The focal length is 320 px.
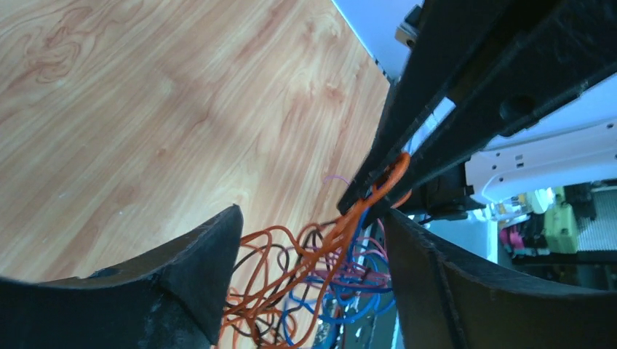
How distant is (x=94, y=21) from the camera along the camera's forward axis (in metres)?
0.27

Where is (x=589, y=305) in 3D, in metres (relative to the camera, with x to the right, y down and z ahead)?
(0.038, 0.018, 0.043)

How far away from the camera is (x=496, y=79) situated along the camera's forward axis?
0.307 feet

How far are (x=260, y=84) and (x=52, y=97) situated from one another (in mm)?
209

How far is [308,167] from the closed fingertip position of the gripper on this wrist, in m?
0.28

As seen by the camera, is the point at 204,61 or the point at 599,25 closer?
the point at 599,25

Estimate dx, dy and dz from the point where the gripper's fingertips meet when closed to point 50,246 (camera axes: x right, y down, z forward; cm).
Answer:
(-18.4, 3.2, 7.0)

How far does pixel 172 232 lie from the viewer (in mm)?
281

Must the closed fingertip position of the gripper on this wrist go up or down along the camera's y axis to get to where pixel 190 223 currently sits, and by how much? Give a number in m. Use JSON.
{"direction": "down", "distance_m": 0.026}

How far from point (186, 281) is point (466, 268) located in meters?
0.07

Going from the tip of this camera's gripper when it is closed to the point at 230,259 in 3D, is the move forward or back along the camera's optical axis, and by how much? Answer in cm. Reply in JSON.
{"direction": "back", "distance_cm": 1.9}

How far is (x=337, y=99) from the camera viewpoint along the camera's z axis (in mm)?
499

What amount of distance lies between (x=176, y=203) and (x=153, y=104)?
95mm

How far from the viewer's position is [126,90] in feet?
0.90

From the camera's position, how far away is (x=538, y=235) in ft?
11.73

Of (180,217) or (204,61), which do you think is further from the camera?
(204,61)

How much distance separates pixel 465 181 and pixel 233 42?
0.35 m

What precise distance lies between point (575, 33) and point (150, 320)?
120mm

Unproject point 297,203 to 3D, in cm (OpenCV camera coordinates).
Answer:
(-2.0, 3.2, 39.6)

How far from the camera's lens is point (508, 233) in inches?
146.92

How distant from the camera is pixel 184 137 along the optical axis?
305 millimetres

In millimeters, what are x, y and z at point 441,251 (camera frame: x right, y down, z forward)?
(38, 22, 93)

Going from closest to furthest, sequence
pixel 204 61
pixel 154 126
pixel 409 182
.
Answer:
pixel 409 182 < pixel 154 126 < pixel 204 61

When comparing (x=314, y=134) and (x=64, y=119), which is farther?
(x=314, y=134)

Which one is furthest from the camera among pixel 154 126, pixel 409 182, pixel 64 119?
pixel 154 126

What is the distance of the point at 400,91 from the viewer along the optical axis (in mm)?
110

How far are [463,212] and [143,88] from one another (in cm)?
42.2
